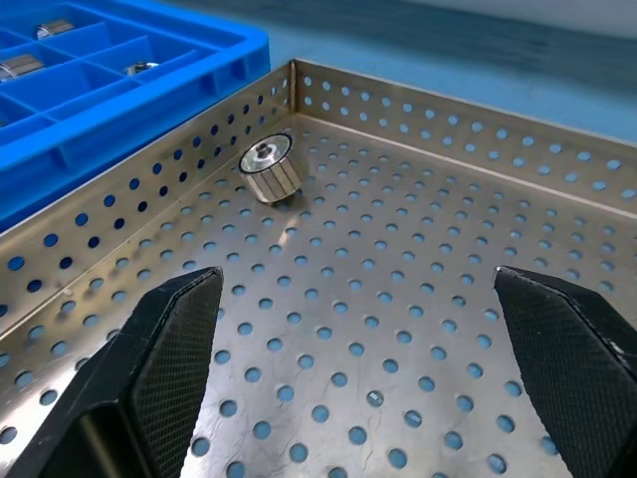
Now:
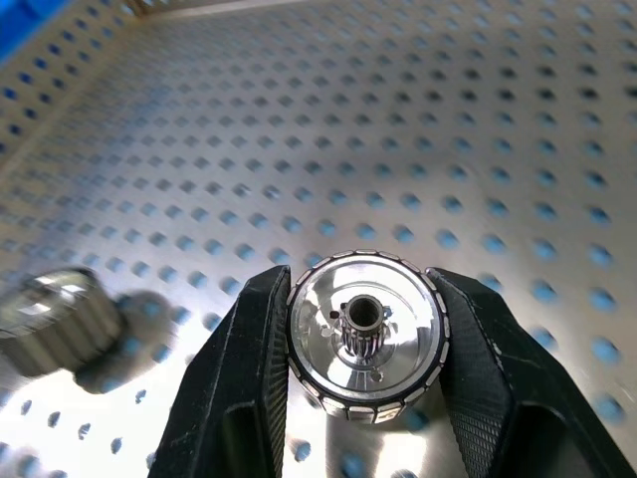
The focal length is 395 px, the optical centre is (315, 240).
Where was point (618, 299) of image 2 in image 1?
out of view
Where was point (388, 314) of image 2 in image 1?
out of view
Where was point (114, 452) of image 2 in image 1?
out of view
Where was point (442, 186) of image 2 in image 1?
out of view
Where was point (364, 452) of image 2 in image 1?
out of view
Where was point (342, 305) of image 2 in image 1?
out of view
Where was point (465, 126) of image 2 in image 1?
out of view
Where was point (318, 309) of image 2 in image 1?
out of view
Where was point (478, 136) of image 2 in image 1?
out of view
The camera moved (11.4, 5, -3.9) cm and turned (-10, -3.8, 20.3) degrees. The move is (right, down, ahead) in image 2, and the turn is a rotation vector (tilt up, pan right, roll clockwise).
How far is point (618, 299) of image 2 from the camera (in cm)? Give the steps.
Match in image 1: out of view, so can't triangulate
Estimated depth ≈ 11.9 cm
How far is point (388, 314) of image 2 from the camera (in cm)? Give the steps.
Match in image 1: out of view, so can't triangulate
Estimated depth ≈ 8.8 cm
